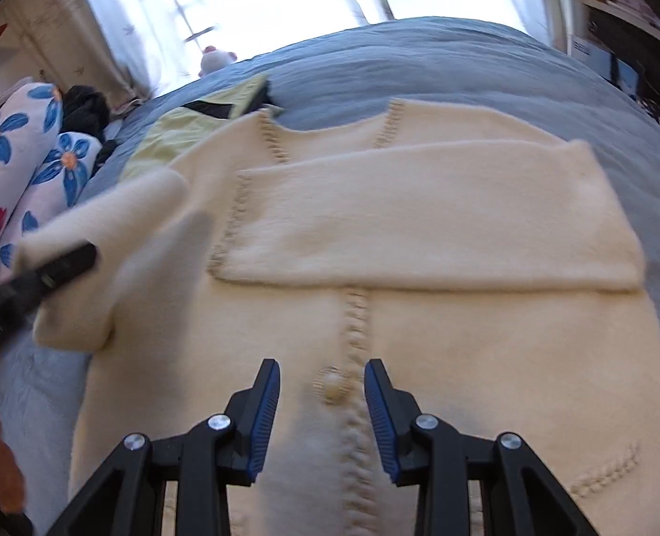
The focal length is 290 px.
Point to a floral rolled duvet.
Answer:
(13, 174)

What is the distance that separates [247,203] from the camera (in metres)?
0.274

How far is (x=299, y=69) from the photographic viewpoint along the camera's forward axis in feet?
1.701

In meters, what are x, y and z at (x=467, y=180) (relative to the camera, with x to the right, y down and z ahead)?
(0.124, -0.081, 0.234)

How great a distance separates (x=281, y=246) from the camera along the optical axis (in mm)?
233

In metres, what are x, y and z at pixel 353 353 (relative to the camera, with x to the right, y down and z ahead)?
(0.014, 0.051, 0.166)

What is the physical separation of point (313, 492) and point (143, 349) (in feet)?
0.623

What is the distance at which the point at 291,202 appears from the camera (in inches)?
10.17

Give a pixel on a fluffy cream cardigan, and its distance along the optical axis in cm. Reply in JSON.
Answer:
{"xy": [462, 325], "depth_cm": 16.5}

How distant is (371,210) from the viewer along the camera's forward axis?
22.8 centimetres

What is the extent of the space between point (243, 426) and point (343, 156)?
10.57 inches

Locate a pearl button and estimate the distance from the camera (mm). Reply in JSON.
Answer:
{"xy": [331, 384], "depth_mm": 158}

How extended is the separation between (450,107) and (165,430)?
436 millimetres

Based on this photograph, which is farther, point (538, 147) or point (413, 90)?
point (413, 90)

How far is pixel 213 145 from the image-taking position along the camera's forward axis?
315mm

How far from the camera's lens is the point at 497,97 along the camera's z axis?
328mm

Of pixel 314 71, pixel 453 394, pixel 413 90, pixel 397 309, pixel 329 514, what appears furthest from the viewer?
pixel 314 71

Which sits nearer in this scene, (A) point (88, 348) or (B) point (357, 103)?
(A) point (88, 348)

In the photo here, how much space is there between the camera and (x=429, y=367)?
0.155 metres
